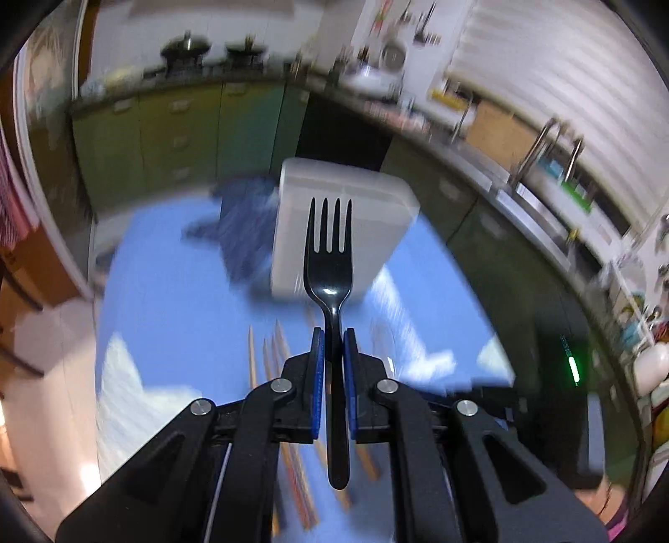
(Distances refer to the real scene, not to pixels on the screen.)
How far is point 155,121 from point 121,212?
2.100 feet

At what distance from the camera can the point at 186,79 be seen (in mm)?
876

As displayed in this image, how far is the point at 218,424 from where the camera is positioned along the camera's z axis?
0.206 ft

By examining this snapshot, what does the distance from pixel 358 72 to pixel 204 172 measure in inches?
44.19

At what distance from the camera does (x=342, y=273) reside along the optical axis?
0.14 m

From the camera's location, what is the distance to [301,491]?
19.1cm

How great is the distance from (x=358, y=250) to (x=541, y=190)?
121.1 cm

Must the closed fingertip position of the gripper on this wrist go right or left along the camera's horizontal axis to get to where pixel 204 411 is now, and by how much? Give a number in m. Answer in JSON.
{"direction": "left", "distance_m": 0.039}

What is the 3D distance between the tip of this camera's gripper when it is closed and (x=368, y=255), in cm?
17.8

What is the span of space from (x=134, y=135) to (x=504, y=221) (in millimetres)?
1706

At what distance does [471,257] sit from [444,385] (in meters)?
0.61

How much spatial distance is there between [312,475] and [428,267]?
1.311 feet

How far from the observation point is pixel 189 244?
0.35m

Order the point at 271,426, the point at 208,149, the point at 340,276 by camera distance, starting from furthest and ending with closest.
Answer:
the point at 208,149, the point at 340,276, the point at 271,426

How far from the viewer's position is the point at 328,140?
116.1cm

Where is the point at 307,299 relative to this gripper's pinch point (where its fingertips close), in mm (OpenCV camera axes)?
(-35, 1, 220)

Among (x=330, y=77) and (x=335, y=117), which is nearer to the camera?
(x=335, y=117)

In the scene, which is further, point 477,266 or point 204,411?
point 477,266

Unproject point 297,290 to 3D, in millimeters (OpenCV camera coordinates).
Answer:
(-46, 22, 335)

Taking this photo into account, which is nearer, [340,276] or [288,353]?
[340,276]

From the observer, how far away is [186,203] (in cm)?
40.9

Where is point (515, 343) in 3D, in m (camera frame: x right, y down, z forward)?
(0.641, 0.246, 0.710)

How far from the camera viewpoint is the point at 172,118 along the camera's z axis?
1.00m

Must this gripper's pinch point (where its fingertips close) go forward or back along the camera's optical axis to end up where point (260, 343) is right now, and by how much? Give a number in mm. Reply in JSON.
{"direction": "forward", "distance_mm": 161}

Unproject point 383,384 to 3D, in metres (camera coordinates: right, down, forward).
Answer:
(0.016, 0.035, 0.075)

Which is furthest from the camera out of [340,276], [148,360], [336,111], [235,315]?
[336,111]

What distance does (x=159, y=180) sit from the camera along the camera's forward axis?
1246 millimetres
